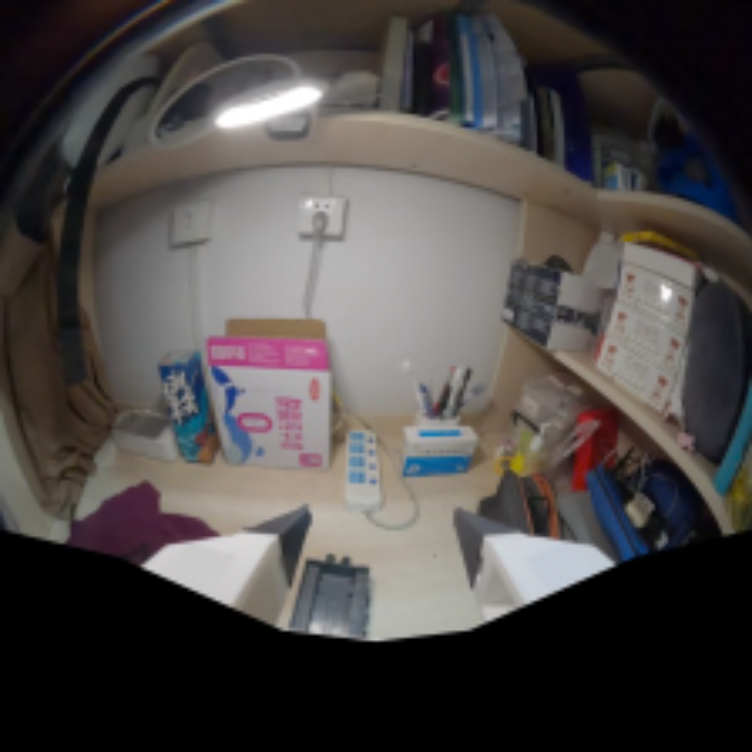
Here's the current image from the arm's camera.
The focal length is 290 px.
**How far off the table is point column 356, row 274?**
about 14.2 in

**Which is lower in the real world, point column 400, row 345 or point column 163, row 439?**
point column 163, row 439

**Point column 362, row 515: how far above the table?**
about 0.0 in

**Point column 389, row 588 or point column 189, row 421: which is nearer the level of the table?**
point column 389, row 588

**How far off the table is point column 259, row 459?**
about 0.8 in

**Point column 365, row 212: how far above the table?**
about 19.6 in

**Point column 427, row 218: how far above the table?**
about 19.7 in

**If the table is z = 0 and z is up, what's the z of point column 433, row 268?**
about 15.3 in

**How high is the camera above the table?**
about 16.8 in

